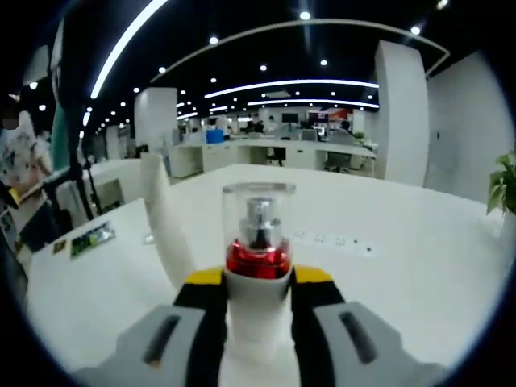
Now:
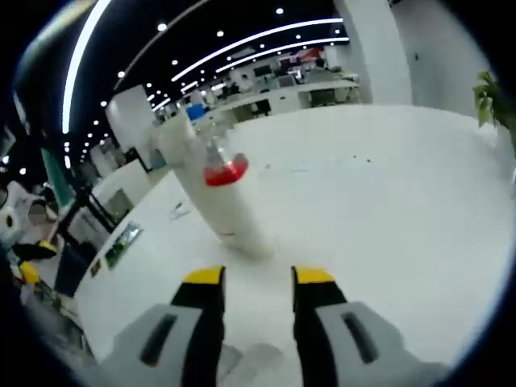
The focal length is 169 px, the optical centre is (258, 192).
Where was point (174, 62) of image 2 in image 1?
[213, 80]
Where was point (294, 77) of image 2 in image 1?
[317, 133]
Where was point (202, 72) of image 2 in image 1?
[235, 99]
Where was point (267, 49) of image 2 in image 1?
[300, 98]
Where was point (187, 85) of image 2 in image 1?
[217, 106]
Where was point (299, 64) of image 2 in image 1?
[326, 121]
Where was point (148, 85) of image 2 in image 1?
[182, 91]
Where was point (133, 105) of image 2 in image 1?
[162, 104]
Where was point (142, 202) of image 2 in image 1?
[127, 207]
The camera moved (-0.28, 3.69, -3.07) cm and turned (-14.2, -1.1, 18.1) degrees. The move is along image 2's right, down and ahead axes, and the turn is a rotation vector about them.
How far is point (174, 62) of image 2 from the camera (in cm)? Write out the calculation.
Same point in image 1: (213, 80)
Lens distortion: too large to triangulate
Depth: about 318.9 cm
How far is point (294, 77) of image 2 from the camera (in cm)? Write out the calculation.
Same point in image 1: (317, 133)
Lens distortion: too large to triangulate
Depth: about 318.5 cm
